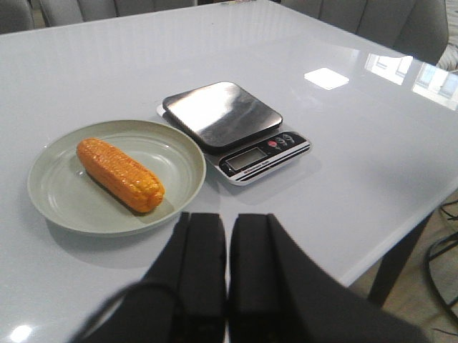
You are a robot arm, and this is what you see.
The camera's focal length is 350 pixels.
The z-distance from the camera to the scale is 479mm.
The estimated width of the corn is 42mm.
